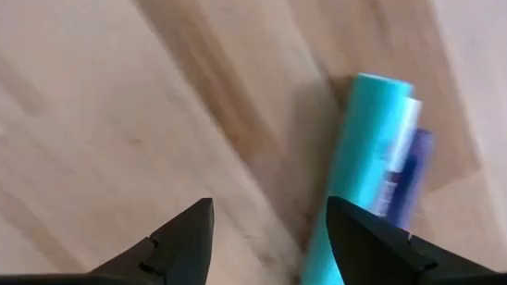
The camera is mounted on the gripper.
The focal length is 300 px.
[request] My fingers need to get to the teal highlighter. Left or right, up or down, forward or back, by how much each?
[reply] Right: 3.6 centimetres, up: 4.0 centimetres, forward: 0.9 centimetres.
